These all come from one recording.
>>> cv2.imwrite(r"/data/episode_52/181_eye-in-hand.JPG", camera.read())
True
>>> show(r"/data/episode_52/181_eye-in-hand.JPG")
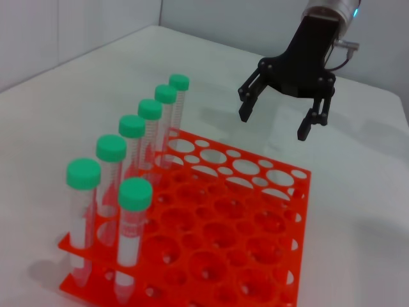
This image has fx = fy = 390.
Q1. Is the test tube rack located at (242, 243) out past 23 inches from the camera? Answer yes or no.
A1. no

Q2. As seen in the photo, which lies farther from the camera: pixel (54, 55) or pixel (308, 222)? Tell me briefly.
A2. Looks like pixel (54, 55).

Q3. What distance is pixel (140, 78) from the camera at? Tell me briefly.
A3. 25.8 inches.

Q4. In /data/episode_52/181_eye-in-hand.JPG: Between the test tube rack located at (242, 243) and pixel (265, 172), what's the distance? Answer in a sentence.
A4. I get 4.0 inches.

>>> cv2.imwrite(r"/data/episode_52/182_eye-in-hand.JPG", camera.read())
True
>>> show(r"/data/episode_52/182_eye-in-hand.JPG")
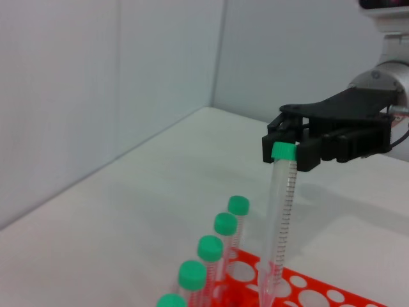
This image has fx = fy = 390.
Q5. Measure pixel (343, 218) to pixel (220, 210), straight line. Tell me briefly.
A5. Approximately 7.4 inches.

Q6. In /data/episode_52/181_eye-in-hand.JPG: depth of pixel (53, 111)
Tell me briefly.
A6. Estimated at 20.4 inches.

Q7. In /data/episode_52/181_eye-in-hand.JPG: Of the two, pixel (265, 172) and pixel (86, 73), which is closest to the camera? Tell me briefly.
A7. Should be pixel (265, 172).

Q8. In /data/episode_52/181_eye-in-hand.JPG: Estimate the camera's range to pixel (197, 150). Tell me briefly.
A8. About 16.0 inches from the camera.

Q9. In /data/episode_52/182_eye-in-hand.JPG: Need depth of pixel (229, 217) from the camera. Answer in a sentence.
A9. That's 13.8 inches.

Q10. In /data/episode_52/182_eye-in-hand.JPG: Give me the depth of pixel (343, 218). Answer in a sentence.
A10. It's roughly 23.2 inches from the lens.

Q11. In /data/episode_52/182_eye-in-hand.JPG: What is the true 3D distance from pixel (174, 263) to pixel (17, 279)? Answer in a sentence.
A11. It's about 6.5 inches.

